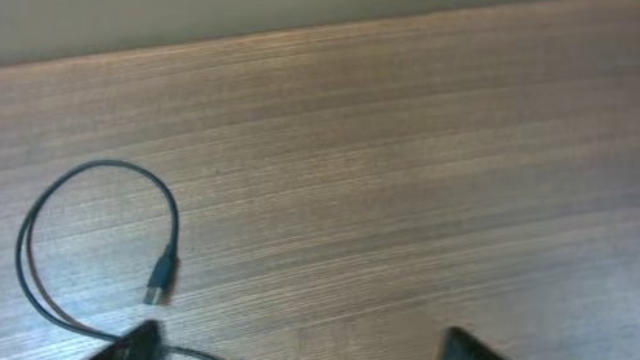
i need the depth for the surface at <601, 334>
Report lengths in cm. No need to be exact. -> 33 cm
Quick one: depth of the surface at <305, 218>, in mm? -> 353 mm
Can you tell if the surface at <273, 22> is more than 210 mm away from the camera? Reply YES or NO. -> YES
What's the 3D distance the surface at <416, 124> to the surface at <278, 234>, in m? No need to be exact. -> 0.16 m
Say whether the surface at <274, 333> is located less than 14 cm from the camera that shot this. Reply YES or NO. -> NO
